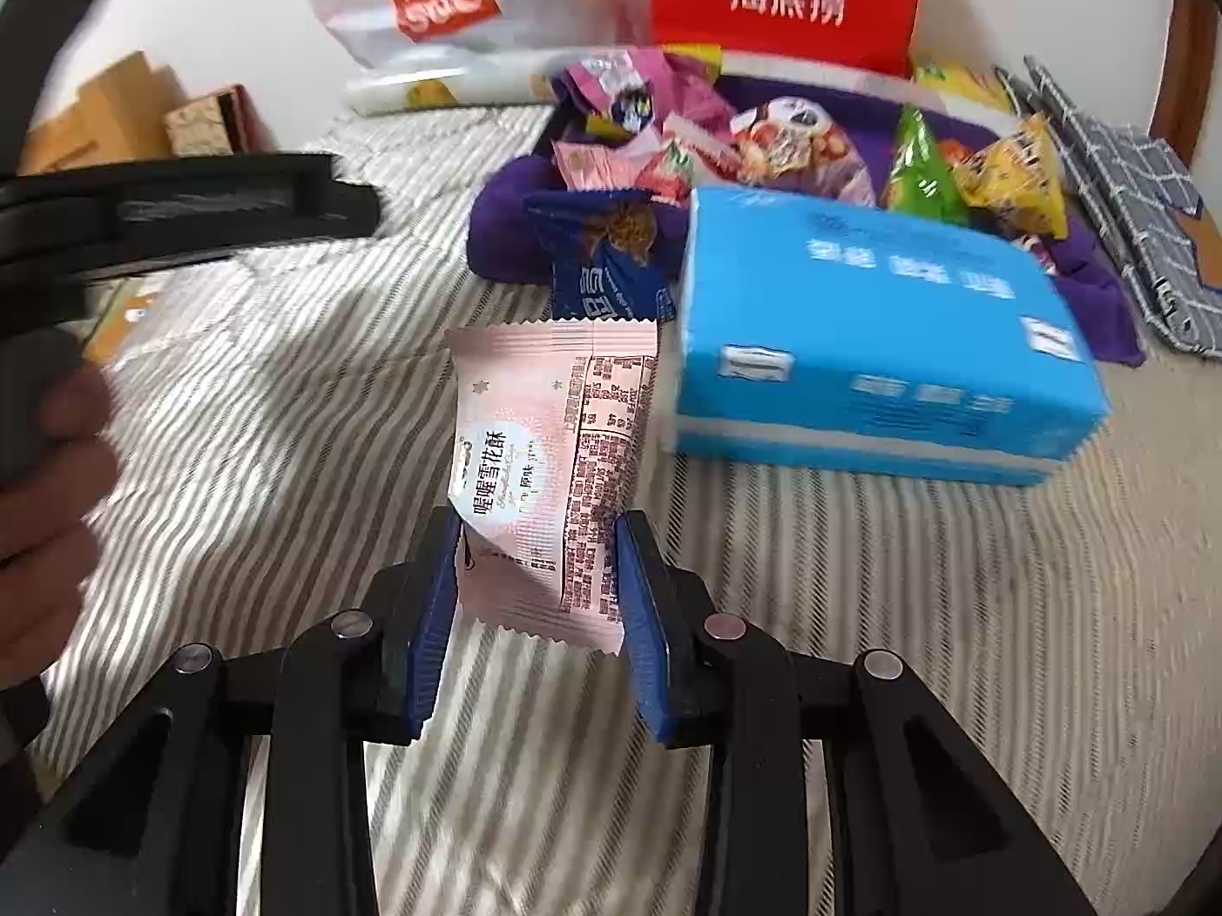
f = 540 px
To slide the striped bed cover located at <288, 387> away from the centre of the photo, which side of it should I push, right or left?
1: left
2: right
2
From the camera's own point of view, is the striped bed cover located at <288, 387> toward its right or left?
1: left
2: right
1
